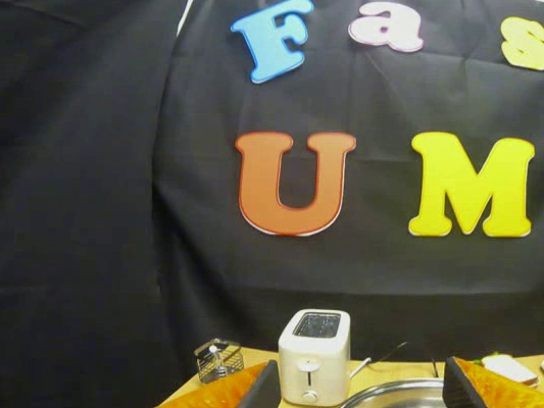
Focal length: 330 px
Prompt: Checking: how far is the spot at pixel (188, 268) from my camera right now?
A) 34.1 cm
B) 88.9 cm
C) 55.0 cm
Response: B)

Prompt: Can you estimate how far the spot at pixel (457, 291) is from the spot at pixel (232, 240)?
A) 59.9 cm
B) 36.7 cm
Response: A)

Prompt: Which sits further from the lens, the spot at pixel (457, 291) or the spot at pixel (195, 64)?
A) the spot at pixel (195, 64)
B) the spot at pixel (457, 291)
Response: A)

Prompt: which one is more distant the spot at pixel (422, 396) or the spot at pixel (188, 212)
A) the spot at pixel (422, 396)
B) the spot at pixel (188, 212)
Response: B)

